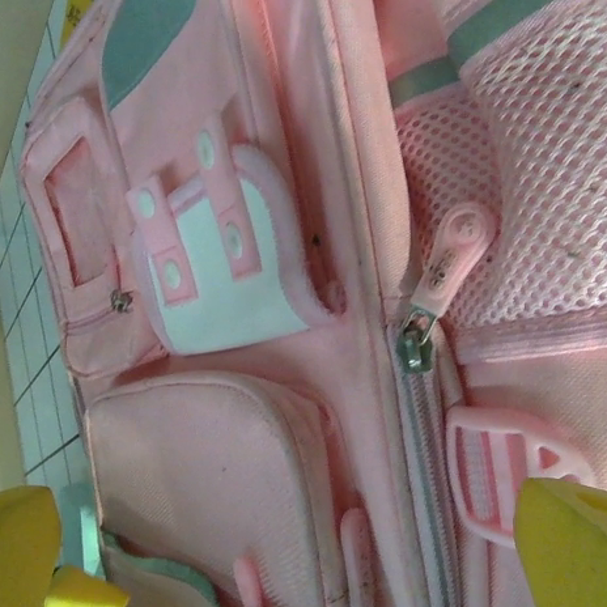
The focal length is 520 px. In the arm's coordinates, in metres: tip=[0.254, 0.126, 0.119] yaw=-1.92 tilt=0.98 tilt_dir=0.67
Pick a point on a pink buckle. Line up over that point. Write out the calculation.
Pink buckle: pixel (501, 478)
Going straight down, the gripper lands at: (484, 446)
Offset right in the picture ≈ 0.005 m
Offset up in the picture ≈ -0.007 m
Picture right, in the arm's axes = (cos(yaw), sin(yaw)) = (cos(-1.92), sin(-1.92)) = (-0.342, -0.940)
Picture up, in the arm's axes = (-sin(yaw), cos(yaw)) = (0.940, -0.342)
Move = offset right × picture right + offset up × picture up = 0.005 × (-0.342, -0.940) + (-0.007) × (0.940, -0.342) = (-0.008, -0.002) m
Goal = tip + move = (0.254, 0.126) + (-0.008, -0.002) = (0.246, 0.124) m
Distance to move = √((-0.008)² + (-0.002)²) = 0.008 m
Lined up before the move (within 0.02 m)? 0.008 < 0.02, so yes
